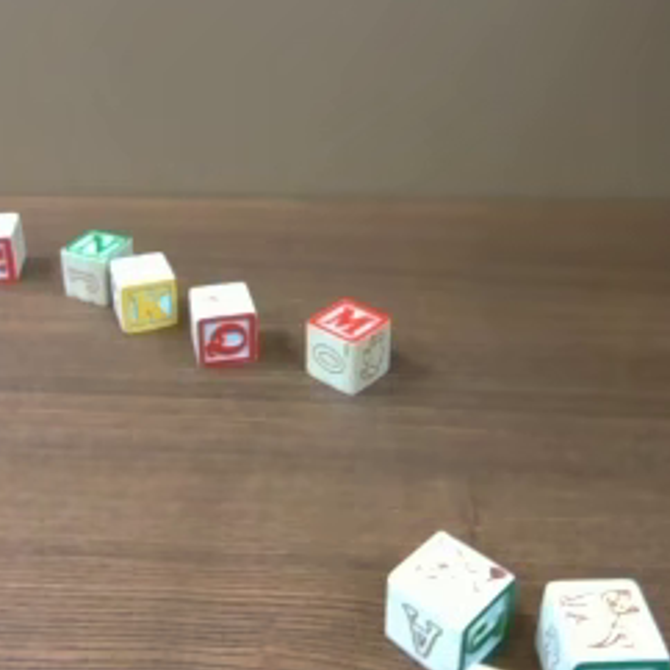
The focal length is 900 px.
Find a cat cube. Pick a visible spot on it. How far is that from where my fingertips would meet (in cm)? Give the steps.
Where the fingertips would meet: pixel (299, 546), depth ≈ 9.5 cm
Cat cube: pixel (449, 602), depth ≈ 28.4 cm
Forward = object depth - fingertip depth = 28.4 - 9.5 = 18.9 cm
Right of the fingertips ≈ 4.7 cm
Down from the fingertips ≈ 8.8 cm
Distance = √(forward² + right² + down²) = √(18.9² + 4.7² + 8.8²) = 21.4 cm
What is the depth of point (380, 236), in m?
0.584
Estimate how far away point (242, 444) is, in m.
0.400
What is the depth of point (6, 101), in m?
0.617
